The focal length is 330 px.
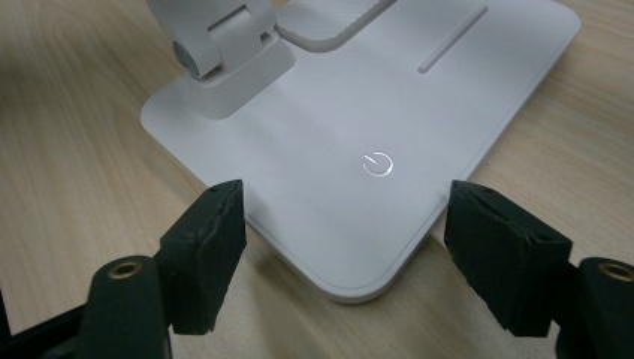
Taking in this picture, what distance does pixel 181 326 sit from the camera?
0.212 feet

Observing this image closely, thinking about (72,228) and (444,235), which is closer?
(444,235)

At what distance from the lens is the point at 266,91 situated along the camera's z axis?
0.473 ft

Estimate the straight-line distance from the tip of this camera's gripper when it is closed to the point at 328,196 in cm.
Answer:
0.6

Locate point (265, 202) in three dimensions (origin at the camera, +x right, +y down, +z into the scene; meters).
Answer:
(-0.017, 0.008, 0.110)

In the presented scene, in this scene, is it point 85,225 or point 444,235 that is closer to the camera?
point 444,235

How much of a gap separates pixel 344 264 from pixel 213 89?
8.6 centimetres

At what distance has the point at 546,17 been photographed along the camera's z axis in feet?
0.476

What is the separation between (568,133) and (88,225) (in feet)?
0.630

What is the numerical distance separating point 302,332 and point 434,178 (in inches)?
2.56

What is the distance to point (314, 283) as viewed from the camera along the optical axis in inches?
3.96

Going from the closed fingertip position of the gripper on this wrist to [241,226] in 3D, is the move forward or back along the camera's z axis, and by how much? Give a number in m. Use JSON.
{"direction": "back", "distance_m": 0.024}

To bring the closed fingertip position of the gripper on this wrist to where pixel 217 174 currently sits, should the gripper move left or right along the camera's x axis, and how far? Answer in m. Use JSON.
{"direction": "left", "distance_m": 0.045}

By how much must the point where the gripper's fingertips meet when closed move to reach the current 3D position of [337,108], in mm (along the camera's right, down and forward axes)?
(0, -36, 23)

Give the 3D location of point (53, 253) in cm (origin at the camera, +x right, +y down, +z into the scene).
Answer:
(-10.0, 2.8, 12.2)

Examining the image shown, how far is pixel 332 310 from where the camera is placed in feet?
0.329

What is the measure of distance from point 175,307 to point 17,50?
0.789ft

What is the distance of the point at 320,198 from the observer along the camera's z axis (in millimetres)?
116

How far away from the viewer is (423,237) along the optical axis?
10.6 cm

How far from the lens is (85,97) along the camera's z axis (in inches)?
6.76

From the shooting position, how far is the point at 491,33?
0.145 metres

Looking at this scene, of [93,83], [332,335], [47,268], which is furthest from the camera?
[93,83]

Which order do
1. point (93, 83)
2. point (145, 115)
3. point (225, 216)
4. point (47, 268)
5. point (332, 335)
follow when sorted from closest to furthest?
point (225, 216)
point (332, 335)
point (47, 268)
point (145, 115)
point (93, 83)

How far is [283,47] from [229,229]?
0.095m

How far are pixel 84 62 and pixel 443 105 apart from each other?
0.201m

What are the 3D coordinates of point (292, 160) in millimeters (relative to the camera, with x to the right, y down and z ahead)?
(-9, -7, 125)
